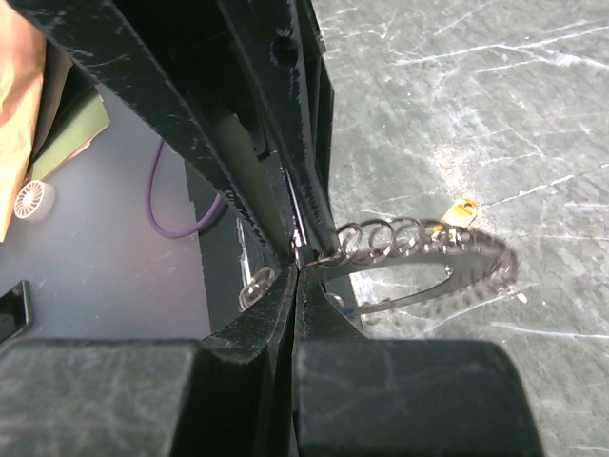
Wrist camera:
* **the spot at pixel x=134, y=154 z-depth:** 0.524 metres
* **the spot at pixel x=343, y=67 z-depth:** 0.448 metres
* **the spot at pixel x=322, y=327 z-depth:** 0.085 metres
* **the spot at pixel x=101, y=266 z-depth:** 0.477 metres
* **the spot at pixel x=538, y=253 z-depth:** 0.308 metres
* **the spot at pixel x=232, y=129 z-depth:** 0.139 metres
